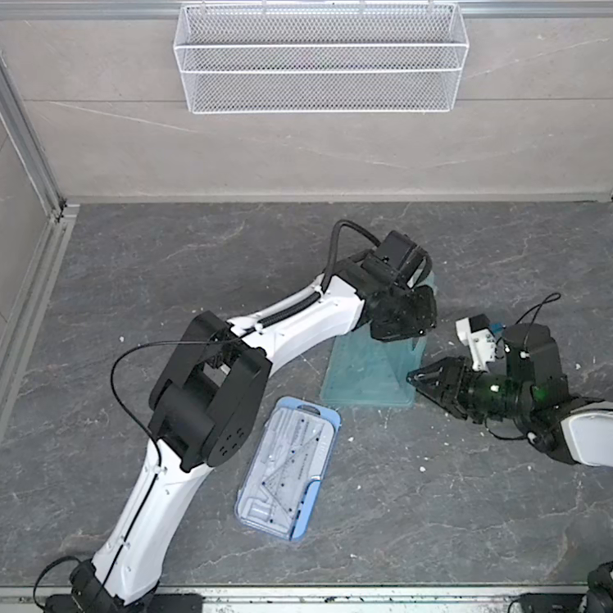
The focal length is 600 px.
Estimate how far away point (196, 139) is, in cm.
116.4
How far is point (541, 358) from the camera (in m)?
0.722
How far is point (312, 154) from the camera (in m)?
1.190
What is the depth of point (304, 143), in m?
1.169
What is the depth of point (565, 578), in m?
0.792
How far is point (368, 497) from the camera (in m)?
0.856
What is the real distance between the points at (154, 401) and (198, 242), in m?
0.598
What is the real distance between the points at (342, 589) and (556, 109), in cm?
88.1
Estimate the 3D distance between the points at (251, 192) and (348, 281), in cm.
59.4
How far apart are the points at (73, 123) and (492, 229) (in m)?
0.836
